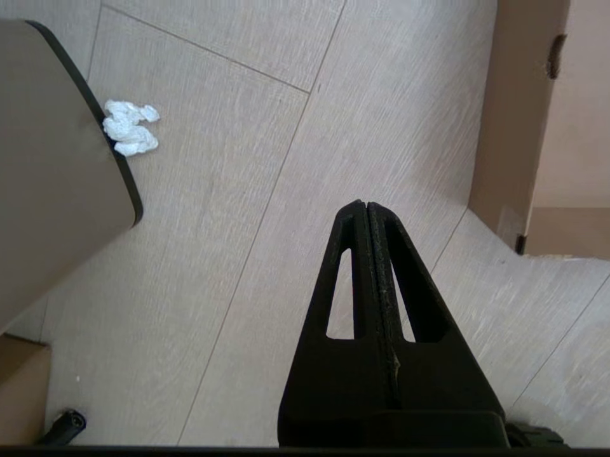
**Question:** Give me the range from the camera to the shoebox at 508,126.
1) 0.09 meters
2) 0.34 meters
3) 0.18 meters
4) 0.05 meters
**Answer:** 2)

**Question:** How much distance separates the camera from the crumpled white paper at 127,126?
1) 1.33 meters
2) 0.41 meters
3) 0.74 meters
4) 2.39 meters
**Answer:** 2)

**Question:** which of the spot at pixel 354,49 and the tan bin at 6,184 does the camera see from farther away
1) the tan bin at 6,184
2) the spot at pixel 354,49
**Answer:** 2)

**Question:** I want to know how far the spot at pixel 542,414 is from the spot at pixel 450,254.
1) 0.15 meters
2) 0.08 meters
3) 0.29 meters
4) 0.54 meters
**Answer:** 3)

